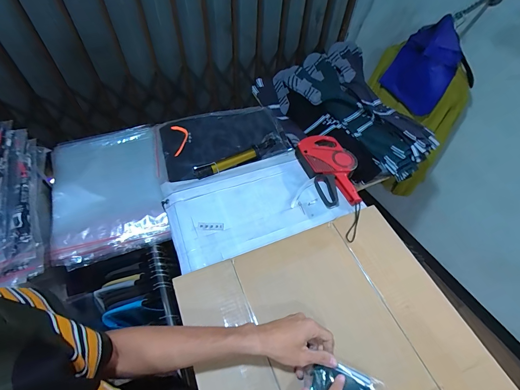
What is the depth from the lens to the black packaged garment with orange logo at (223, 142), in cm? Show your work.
Edge pixels: (162, 155), (280, 126)
Actual size across the view ~ 37.2 cm
Apparent size = sqrt((280 - 162)**2 + (155 - 126)**2) = 122 px
Focal length ~ 280 px
Distance from the camera = focal length * actual size / apparent size = 280 * 37.2 / 122 = 85.4 cm
